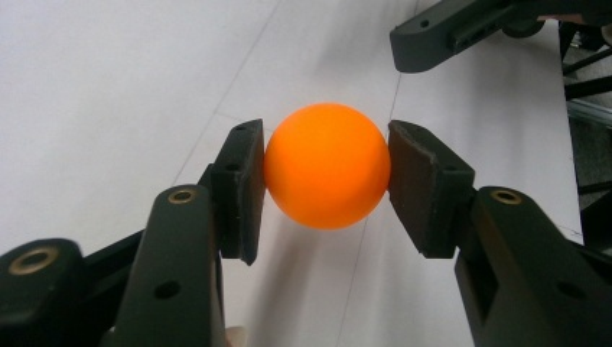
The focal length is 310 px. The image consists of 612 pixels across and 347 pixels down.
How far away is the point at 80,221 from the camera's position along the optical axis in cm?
13.5

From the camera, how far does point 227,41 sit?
0.641ft

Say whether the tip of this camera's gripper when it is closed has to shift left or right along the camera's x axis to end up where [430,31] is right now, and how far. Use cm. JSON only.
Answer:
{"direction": "right", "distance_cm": 4.1}

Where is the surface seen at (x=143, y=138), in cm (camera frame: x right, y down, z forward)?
(-8.2, -1.8, 15.7)

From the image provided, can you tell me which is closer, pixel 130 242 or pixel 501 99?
pixel 130 242

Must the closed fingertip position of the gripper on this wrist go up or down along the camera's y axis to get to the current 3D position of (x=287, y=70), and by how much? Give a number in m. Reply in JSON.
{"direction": "up", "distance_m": 0.058}

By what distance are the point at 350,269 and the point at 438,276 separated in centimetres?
4.1

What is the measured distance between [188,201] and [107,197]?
0.313 ft

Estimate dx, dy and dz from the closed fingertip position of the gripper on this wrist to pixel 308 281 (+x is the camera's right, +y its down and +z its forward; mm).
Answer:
(-4, 51, 27)

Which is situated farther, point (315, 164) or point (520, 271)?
point (315, 164)

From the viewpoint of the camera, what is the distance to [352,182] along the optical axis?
79 mm

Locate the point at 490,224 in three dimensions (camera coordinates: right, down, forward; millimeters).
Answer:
(36, 10, 62)

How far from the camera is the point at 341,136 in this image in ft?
0.262

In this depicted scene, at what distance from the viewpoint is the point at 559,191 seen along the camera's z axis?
16.9cm

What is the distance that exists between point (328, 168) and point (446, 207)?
29 mm

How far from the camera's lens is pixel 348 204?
0.080m

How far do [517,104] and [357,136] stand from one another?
17.0cm

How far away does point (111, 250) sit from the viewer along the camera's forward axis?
0.219 ft

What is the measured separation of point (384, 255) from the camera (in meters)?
0.143

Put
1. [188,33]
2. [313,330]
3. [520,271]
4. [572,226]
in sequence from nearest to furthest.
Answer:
[520,271]
[313,330]
[572,226]
[188,33]

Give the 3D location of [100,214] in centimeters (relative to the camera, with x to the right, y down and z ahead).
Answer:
(-9.1, 1.8, 13.7)

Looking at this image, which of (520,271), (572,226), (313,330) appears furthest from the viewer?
(572,226)

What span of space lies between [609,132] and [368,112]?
4.352 ft

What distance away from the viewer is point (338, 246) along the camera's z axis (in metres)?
0.142

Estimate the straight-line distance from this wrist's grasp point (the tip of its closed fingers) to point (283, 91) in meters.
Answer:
0.087

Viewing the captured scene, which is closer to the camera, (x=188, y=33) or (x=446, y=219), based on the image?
(x=446, y=219)

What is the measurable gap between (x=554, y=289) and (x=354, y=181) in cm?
4.4
